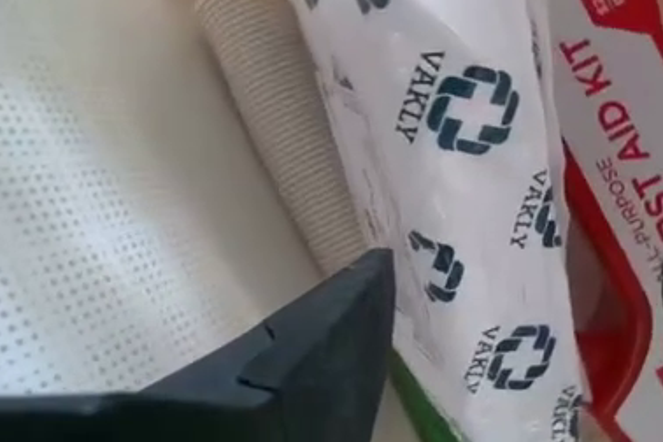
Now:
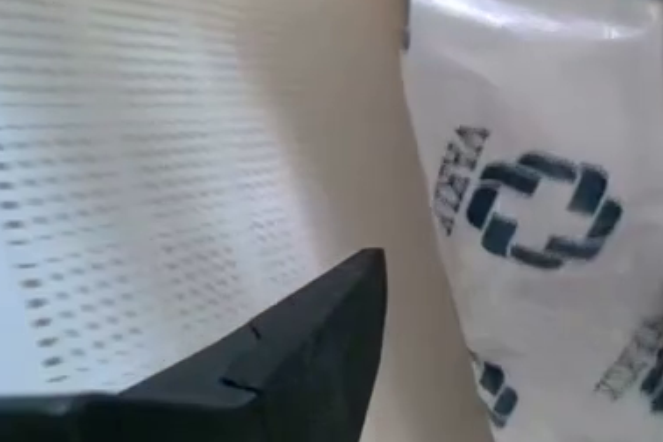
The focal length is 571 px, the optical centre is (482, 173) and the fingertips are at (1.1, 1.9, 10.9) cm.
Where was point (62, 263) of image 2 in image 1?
out of view
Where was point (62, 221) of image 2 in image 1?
out of view
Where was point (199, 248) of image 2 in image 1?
[75, 268]
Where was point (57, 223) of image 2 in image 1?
out of view
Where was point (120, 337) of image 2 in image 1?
[24, 346]
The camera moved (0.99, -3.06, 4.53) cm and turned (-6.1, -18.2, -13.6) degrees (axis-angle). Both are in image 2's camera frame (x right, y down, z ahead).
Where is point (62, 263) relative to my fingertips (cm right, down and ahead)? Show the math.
Match in image 1: out of view, so can't triangulate
Estimated depth: about 11.0 cm
Right of the camera = (x - centre x) * depth / focal length = (62 - 482) * 11.0 / 571 = -8.1 cm
Down from the camera = (y - centre y) * depth / focal length = (263 - 173) * 11.0 / 571 = 1.7 cm
Offset = (right, down, depth) - fingertips = (-8.1, 1.7, 11.0) - (1.1, 1.9, 10.9) = (-9.2, -0.2, 0.1) cm
Between the fingers? no
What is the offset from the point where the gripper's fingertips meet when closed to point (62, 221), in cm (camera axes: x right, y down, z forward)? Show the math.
Match in image 1: out of view, so can't triangulate
Estimated depth: about 11.2 cm
Right of the camera: about -8.4 cm
Down from the camera: about 1.0 cm
Offset = (right, down, depth) - fingertips = (-8.4, 1.0, 11.2) - (1.1, 1.9, 10.9) = (-9.5, -0.9, 0.3) cm
Between the fingers? no
